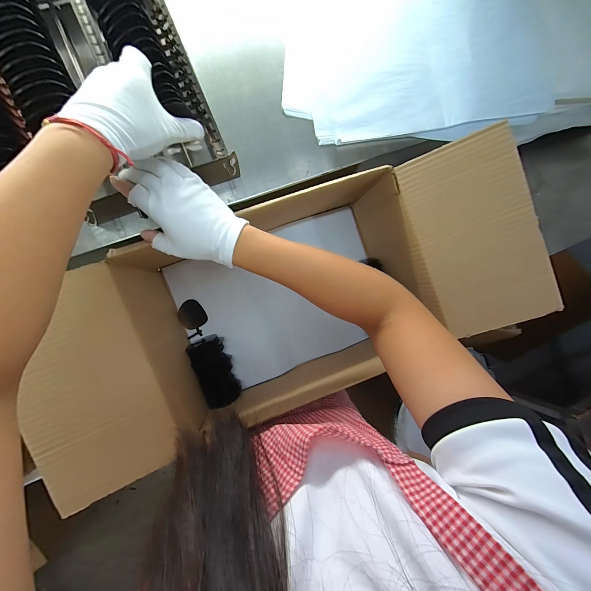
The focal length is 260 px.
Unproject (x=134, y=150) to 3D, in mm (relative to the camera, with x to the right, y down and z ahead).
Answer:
(-147, -132, 237)

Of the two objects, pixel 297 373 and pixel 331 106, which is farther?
pixel 297 373

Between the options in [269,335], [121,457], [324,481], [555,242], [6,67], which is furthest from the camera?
[555,242]

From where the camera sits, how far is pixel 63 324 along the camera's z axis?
1.028ft

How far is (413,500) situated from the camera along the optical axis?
186 mm

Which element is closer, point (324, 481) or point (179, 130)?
point (324, 481)

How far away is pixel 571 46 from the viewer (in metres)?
0.46

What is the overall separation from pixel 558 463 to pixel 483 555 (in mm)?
75

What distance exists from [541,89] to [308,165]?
43.6 centimetres

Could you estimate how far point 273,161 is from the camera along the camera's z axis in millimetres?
390

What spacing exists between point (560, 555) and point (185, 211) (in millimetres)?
380

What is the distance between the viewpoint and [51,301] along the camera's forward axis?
19.0cm

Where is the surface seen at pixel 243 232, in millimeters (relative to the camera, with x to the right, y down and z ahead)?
(-60, -72, 299)

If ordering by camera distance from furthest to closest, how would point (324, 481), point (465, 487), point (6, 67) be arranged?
point (6, 67)
point (324, 481)
point (465, 487)

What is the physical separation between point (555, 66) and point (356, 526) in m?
0.75

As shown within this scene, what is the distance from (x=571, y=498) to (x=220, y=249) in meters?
0.33

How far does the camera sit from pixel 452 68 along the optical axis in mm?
420

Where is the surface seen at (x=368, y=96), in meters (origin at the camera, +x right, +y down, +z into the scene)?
(0.113, -0.310, 0.404)

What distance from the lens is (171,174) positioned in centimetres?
29.2

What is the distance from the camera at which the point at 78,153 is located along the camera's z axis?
19.3 cm

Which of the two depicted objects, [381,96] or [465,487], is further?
[381,96]

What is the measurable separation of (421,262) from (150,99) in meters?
0.39

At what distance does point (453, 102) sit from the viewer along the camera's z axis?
0.42 metres
